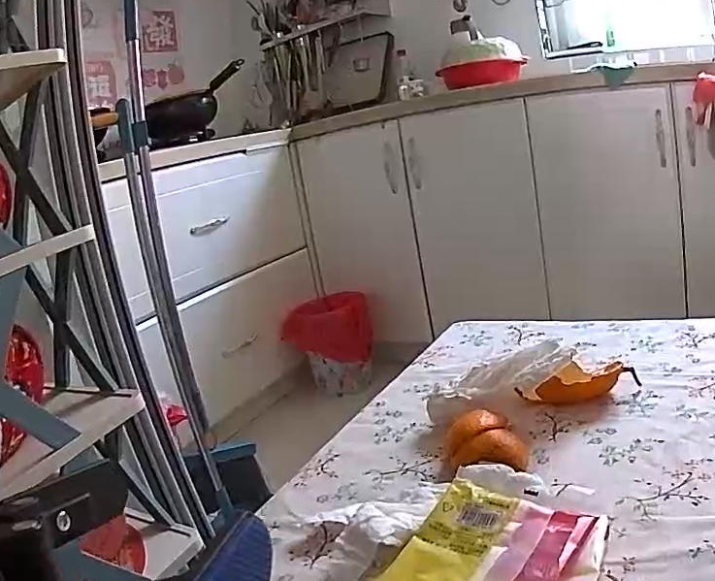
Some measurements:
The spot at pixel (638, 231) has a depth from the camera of 75.4 in.
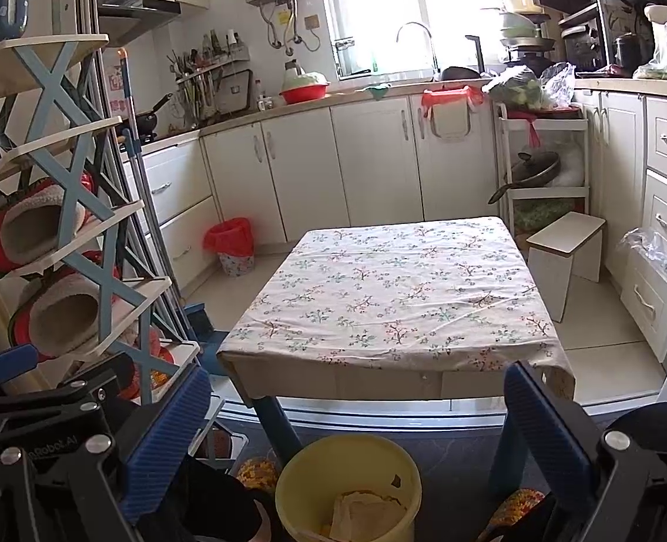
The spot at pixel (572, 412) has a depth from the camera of 3.0 in.
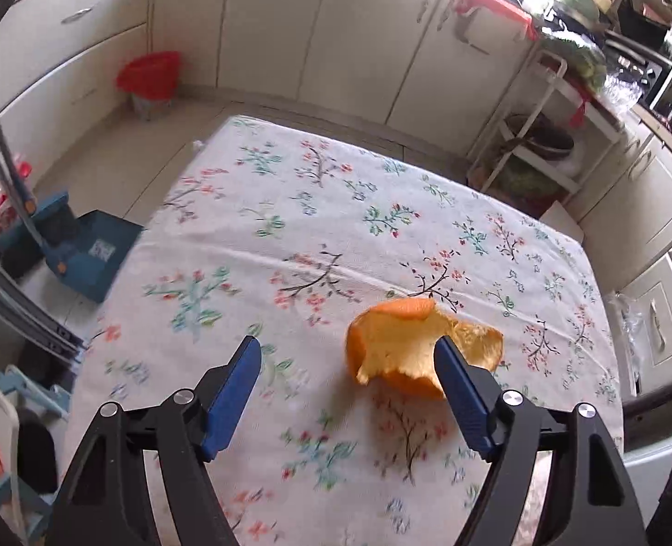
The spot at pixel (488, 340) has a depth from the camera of 6.3 in.
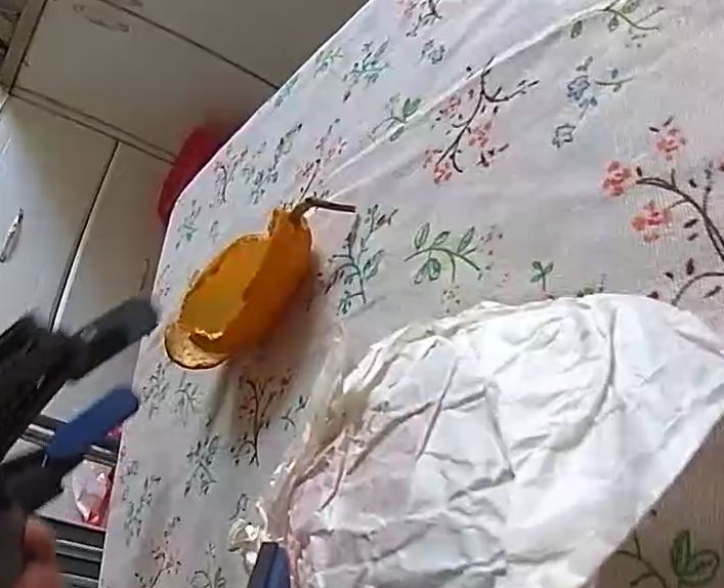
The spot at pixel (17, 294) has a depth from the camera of 49.9 in.
